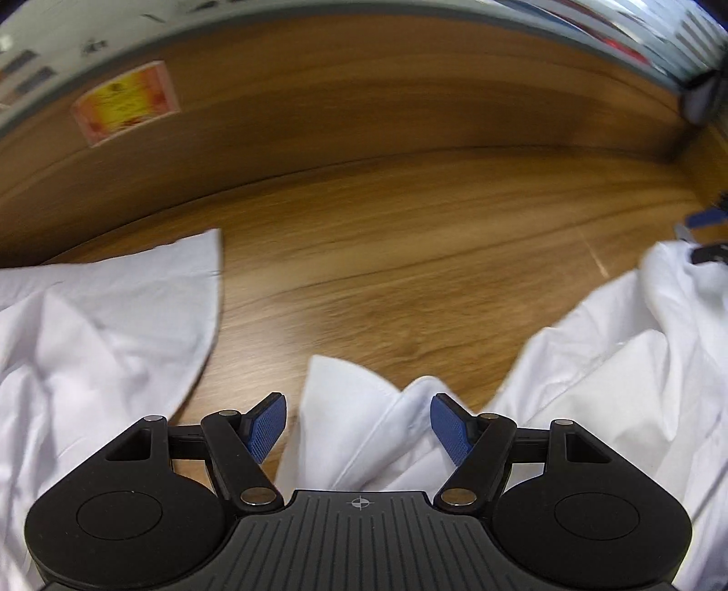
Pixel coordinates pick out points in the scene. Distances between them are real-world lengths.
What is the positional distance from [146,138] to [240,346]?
17.4 centimetres

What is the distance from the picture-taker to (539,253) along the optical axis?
0.840ft

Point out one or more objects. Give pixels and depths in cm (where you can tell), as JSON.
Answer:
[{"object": "orange sticker", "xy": [125, 105]}, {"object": "wooden desk", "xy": [410, 273], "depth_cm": 23.9}, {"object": "crumpled white shirt", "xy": [614, 387]}, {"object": "wooden back panel", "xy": [364, 114], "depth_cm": 24.5}]

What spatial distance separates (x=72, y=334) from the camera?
7.03 inches

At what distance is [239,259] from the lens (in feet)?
0.777

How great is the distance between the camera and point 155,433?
0.078 meters

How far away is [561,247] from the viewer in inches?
10.31

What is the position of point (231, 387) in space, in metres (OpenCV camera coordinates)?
(-0.084, 0.045, 0.200)

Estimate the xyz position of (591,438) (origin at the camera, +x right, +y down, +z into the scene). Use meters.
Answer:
(0.065, 0.035, 0.077)

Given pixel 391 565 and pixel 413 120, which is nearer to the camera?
pixel 391 565

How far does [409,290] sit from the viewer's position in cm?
23.3

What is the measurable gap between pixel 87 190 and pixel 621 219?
1.728ft

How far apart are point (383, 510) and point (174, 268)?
23.9cm

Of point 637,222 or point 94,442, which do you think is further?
point 637,222

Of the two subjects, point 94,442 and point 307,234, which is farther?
point 307,234

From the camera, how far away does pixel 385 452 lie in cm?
15.4

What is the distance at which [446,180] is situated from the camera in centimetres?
27.8

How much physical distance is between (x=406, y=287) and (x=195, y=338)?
148 mm
